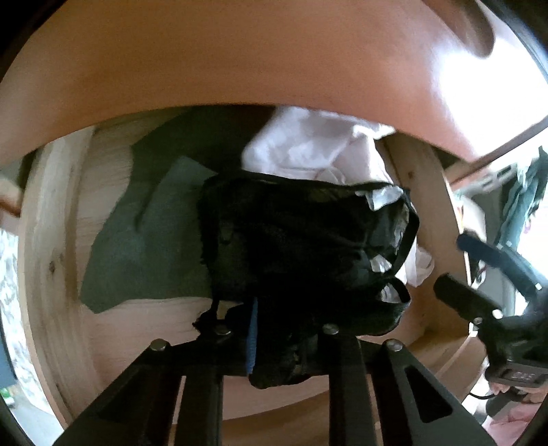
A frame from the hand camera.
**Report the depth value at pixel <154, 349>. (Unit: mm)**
62 millimetres.

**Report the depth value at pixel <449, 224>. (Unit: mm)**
165 millimetres.

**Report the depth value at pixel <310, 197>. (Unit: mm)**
112 millimetres.

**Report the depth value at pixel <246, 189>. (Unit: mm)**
112 millimetres.

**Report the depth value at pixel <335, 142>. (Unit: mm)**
122 millimetres.

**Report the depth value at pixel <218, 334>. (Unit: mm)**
73 millimetres.

